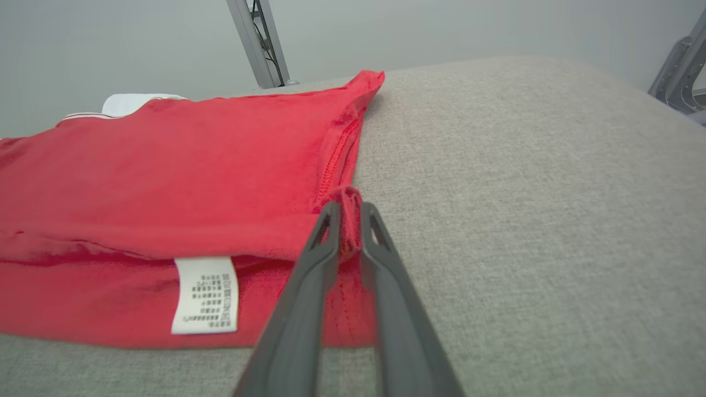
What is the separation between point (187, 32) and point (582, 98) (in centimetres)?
69.8

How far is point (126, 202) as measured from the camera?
178mm

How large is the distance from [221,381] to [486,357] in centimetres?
10.6

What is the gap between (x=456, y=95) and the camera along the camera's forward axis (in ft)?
0.805

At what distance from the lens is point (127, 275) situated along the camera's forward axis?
0.445 ft

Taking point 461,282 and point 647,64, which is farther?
point 647,64

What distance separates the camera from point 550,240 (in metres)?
0.132

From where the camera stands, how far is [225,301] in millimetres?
116

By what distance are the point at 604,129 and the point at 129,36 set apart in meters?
0.813

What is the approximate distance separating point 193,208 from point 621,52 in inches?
37.86

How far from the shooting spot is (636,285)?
0.112m

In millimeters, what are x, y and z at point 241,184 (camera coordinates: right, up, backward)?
(-75, 22, -179)

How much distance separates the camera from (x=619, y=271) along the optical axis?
117mm

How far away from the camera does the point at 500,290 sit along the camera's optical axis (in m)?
0.119

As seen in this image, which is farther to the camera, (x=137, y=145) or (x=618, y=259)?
(x=137, y=145)

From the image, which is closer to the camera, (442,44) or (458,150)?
(458,150)

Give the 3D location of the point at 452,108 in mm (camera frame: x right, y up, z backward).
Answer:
(82, 92, -228)

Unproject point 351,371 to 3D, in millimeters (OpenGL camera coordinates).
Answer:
(-1, -60, -106)

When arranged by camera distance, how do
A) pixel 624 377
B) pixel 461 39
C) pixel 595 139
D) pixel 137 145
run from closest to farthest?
pixel 624 377
pixel 595 139
pixel 137 145
pixel 461 39

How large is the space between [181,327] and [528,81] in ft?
1.082

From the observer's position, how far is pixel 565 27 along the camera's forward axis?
58.4 cm

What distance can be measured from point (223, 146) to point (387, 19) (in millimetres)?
535

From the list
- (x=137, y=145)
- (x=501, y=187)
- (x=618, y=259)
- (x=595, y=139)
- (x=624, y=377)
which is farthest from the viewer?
(x=137, y=145)
